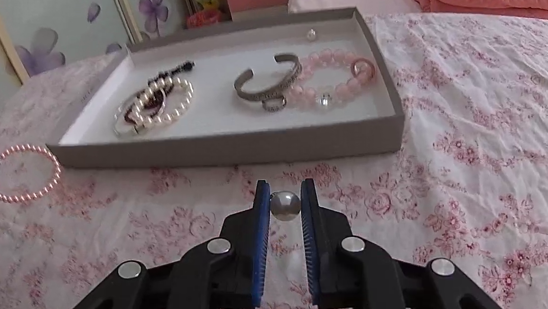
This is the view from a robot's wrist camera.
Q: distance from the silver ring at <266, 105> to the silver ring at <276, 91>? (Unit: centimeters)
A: 1.5 centimeters
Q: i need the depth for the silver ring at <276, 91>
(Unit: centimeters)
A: 25.3 centimeters
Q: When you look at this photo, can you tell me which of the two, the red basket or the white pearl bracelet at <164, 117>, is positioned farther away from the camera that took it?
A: The red basket
